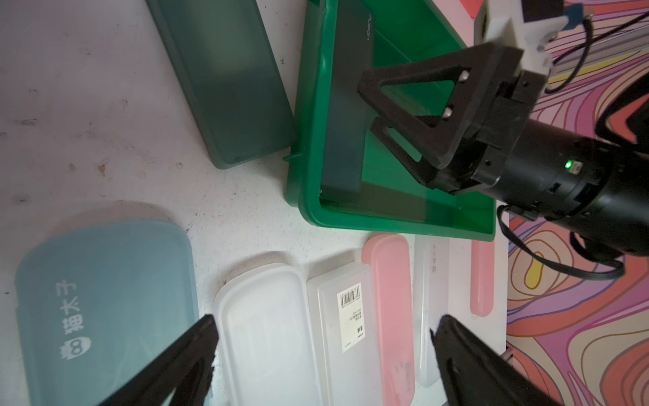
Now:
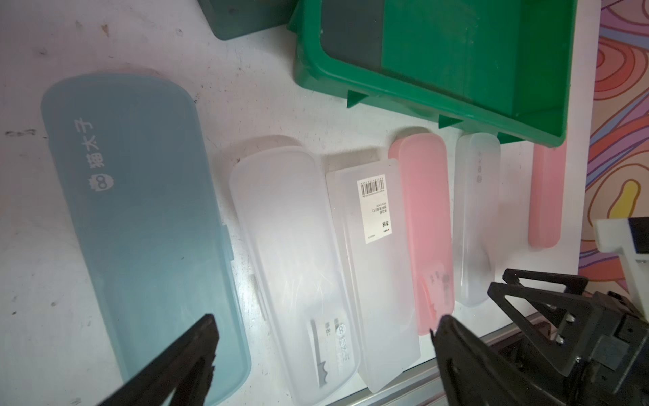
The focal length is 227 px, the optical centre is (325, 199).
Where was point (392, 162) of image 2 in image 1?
[366, 269]
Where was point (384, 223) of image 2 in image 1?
[359, 329]
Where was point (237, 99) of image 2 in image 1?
[229, 223]
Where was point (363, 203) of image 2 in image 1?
[341, 314]
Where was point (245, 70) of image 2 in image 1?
[240, 195]
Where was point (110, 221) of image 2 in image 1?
[77, 390]
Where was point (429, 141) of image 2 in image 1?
[396, 243]
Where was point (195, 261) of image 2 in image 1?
out of view
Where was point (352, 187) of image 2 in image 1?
[332, 300]
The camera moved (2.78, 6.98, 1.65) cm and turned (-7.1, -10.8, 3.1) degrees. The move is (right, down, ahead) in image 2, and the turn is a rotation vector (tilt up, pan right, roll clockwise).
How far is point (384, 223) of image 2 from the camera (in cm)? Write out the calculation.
Match in image 1: (359, 329)
Lens distortion: small, but non-square pixels can throw off triangulation
Estimated depth ≈ 21.7 cm
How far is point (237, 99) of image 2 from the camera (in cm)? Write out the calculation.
Match in image 1: (229, 223)
Lens distortion: small, but non-square pixels can throw off triangulation
Estimated depth ≈ 17.5 cm
